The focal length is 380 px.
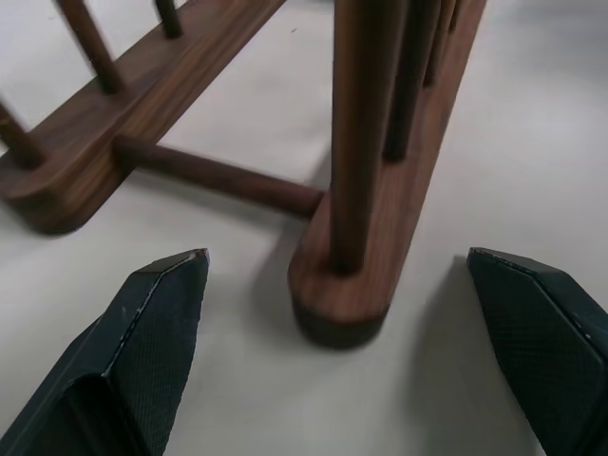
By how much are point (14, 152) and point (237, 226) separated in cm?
7.1

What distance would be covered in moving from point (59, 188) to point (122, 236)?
0.076 feet

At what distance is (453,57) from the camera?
144 millimetres

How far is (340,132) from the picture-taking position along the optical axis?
0.063 meters

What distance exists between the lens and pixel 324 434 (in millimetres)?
86

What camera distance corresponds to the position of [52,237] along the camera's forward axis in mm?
125

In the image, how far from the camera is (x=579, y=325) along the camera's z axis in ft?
0.200

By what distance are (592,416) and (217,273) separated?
0.297ft

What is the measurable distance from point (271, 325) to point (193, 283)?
0.080 feet

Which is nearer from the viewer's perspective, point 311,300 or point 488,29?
point 311,300

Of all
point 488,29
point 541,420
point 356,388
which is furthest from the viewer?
point 488,29

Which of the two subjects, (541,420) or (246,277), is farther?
(246,277)

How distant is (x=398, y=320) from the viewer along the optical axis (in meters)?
0.101

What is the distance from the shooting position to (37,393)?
0.178 feet

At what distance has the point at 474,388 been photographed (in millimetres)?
89

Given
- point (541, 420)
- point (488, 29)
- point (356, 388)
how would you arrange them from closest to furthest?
1. point (541, 420)
2. point (356, 388)
3. point (488, 29)

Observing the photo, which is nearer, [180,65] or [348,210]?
[348,210]

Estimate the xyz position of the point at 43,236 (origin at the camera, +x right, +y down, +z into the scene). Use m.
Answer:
(-0.088, 0.002, 0.125)

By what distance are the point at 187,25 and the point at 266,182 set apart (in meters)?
0.108

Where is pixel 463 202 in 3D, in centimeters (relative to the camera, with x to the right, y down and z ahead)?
(5.3, -0.9, 12.4)

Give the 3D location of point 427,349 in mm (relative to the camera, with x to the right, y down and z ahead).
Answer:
(32, 31, 96)

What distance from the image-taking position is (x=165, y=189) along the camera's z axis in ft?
0.440

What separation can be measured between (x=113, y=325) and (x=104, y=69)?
0.358ft
